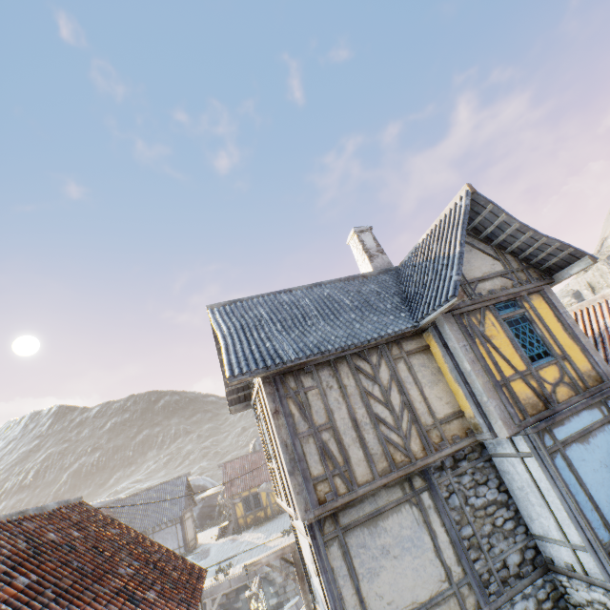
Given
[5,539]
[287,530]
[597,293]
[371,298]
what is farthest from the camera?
[597,293]

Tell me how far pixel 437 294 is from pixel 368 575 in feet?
20.4

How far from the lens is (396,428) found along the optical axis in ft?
23.3

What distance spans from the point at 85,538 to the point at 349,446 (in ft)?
20.9

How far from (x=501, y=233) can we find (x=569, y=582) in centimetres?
828

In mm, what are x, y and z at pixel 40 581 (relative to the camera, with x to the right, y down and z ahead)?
(-4177, 4372, 4816)

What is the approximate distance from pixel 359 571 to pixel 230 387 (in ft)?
20.3

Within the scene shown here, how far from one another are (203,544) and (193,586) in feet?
83.9

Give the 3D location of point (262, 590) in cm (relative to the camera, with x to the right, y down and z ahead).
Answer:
(-217, 1462, 1562)

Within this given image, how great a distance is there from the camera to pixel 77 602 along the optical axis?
4797mm

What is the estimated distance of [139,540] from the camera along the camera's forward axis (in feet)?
27.4

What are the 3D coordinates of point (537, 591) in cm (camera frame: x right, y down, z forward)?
(498, 614, 654)

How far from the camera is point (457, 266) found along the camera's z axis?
700 cm

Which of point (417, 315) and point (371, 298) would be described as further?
point (371, 298)

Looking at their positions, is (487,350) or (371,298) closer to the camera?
(487,350)

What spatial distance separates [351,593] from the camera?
6.04 meters

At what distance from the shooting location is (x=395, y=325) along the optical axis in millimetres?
8031

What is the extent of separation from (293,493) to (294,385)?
7.04ft

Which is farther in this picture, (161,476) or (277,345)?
(161,476)

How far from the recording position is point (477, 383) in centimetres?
711

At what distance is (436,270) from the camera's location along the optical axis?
821cm

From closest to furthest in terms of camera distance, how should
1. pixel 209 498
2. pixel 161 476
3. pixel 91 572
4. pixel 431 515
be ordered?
1. pixel 91 572
2. pixel 431 515
3. pixel 209 498
4. pixel 161 476

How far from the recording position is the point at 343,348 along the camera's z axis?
7.21 m
